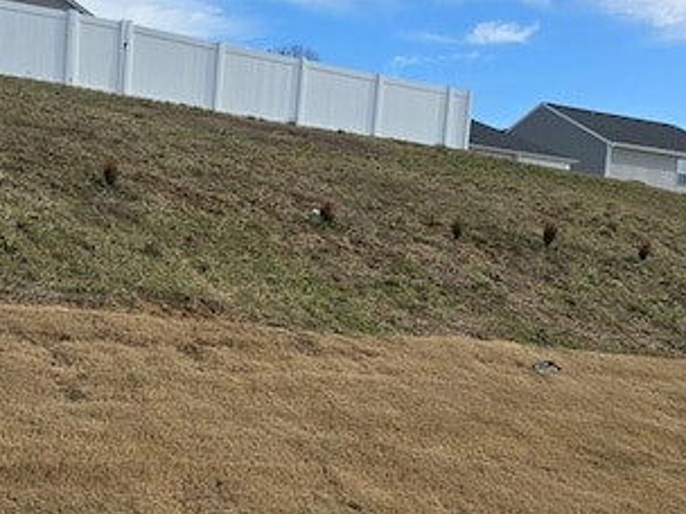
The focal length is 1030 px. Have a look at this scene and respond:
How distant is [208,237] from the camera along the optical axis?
11218 mm

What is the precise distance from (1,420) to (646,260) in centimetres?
1262

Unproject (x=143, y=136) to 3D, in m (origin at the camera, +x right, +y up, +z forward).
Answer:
(-2.96, 1.80, 15.20)

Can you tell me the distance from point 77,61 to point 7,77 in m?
2.41

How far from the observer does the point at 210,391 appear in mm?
7045

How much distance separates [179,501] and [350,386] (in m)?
2.62

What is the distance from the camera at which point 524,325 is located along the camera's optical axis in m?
11.5

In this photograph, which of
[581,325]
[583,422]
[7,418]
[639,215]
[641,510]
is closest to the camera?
[7,418]

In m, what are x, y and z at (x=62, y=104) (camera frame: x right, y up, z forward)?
(-4.51, 2.46, 16.33)

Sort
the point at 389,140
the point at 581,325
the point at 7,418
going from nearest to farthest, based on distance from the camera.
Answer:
the point at 7,418 → the point at 581,325 → the point at 389,140

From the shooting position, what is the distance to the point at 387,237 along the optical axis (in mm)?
13492

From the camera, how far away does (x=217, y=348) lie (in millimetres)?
7918

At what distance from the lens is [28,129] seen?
13.4 metres

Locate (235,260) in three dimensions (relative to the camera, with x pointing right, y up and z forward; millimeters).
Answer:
(-1120, -33, 10714)

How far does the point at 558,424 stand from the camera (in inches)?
328

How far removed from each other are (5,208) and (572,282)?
762 centimetres

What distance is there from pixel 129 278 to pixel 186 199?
3.42 metres

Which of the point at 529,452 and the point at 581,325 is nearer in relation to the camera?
the point at 529,452

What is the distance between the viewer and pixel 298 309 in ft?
31.7

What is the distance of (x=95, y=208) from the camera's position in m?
11.0

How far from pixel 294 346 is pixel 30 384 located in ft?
8.89

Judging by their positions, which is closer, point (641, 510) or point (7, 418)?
point (7, 418)
